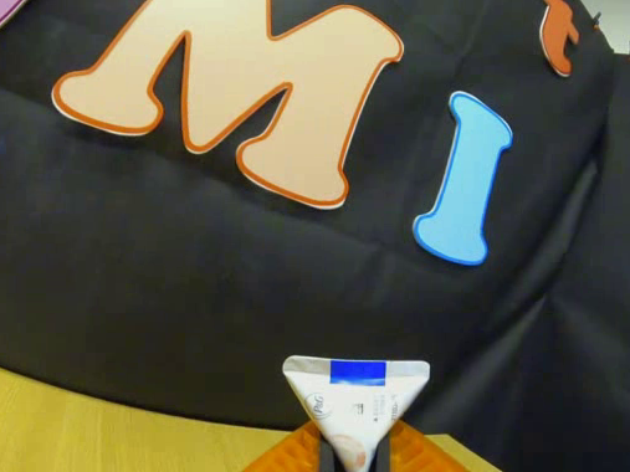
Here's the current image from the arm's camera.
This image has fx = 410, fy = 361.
How far does the camera sit from pixel (123, 337)?
0.394 m
How much distance separates the camera from pixel (475, 71)?
0.556 m
I need to know which of pixel (318, 319) and pixel (577, 95) is farther from the camera.
pixel (577, 95)
Say the depth of pixel (405, 375).
0.121 m
